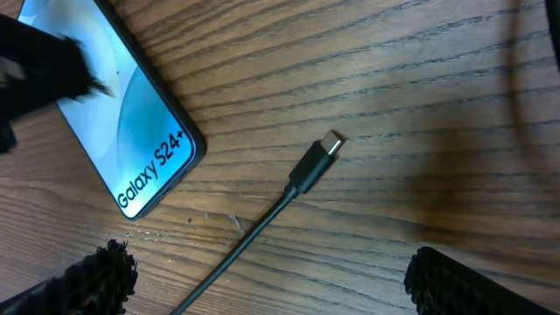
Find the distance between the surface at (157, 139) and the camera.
14.6 centimeters
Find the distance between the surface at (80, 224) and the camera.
20.2 centimeters
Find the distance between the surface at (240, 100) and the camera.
13.2 centimeters
